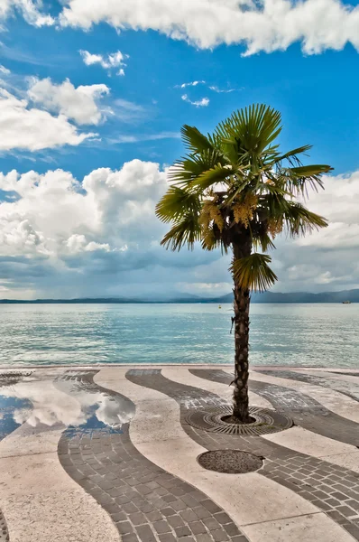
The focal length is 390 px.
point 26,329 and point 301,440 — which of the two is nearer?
point 301,440

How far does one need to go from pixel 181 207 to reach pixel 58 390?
20.7ft

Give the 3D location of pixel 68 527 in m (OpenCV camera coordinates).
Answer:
(-1.20, 2.76, 4.23)

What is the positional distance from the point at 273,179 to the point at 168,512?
561 cm

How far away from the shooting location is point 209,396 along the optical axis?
1032 cm

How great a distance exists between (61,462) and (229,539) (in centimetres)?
307

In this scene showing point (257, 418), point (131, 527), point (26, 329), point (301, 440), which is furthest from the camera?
point (26, 329)

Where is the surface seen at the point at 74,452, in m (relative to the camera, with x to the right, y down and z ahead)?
(-1.69, 2.91, 6.34)

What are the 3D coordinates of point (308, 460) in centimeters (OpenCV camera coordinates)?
(198, 290, 603)

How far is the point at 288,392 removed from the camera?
10766 mm

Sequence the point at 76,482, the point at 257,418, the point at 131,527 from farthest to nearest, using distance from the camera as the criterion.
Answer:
the point at 257,418
the point at 76,482
the point at 131,527

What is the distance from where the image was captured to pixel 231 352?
36.6 m

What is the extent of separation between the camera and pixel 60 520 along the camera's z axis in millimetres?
4371

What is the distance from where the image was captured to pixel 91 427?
7543mm

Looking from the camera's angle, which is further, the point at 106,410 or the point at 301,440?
the point at 106,410

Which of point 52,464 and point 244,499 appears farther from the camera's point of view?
point 52,464

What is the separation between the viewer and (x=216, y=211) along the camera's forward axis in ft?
24.3

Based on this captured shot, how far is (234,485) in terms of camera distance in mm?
5184

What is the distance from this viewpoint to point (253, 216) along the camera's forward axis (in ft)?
24.9

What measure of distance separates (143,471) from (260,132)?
6.18 m

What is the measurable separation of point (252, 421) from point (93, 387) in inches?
200

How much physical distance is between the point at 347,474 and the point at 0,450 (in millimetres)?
5394

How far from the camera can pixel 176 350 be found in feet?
126
